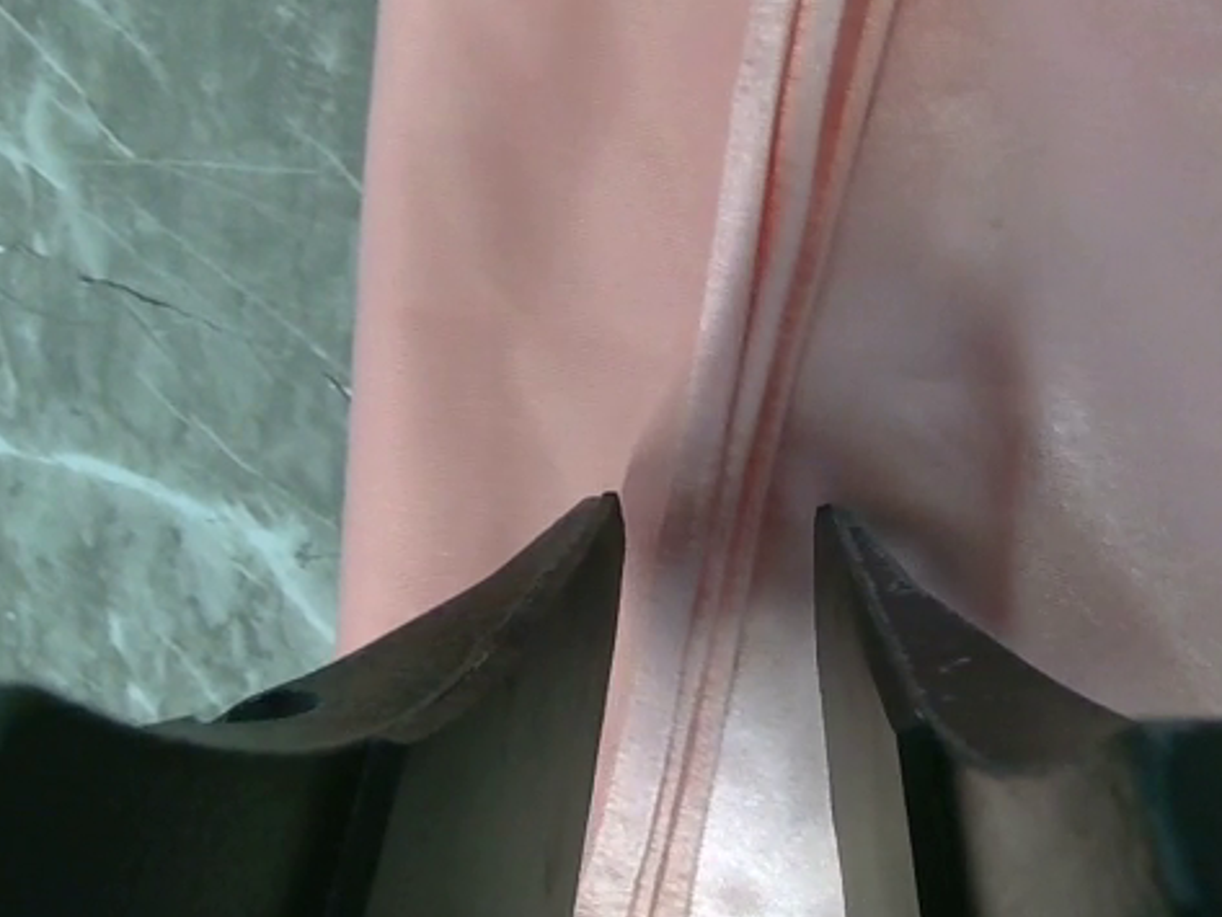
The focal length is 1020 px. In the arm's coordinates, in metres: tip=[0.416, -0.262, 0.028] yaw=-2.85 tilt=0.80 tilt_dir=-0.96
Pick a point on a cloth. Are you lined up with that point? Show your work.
Cloth: at (1050, 176)
Where the gripper would land, going straight down: (718, 527)
Error right in the picture: about 0.044 m
Error up in the picture: about 0.050 m
Picture right, in the arm's axes = (cos(yaw), sin(yaw)) = (cos(-2.85), sin(-2.85)) = (-0.958, -0.287)
Picture up, in the arm's axes = (-sin(yaw), cos(yaw)) = (0.287, -0.958)
Move = error right * picture right + error up * picture up = 0.044 * (-0.958, -0.287) + 0.050 * (0.287, -0.958) = (-0.028, -0.061) m
New position = tip + move = (0.416, -0.262) + (-0.028, -0.061) = (0.388, -0.323) m
Distance to move = sqrt((-0.028)^2 + (-0.061)^2) = 0.067 m
Lined up (within 0.02 m)? 0.067 >= 0.02, so no
